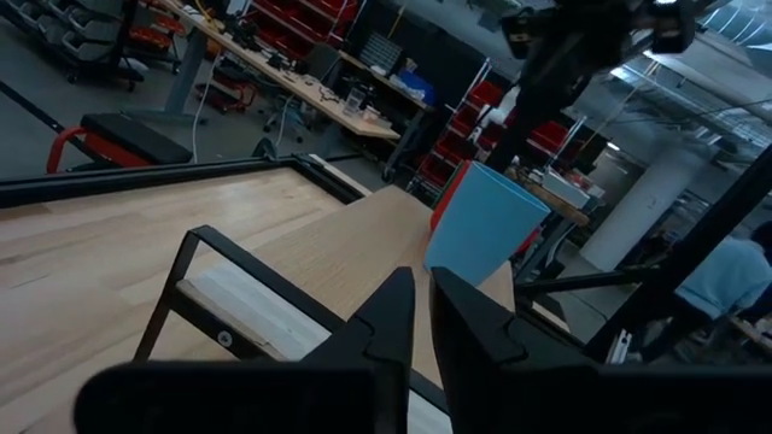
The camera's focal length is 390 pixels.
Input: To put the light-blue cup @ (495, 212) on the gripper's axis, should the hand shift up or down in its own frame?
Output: down
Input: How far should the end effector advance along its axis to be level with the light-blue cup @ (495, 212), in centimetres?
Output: 20.6
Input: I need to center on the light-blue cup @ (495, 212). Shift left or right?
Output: right
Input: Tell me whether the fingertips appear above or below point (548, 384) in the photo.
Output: above
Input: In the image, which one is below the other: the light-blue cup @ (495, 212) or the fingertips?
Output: the fingertips
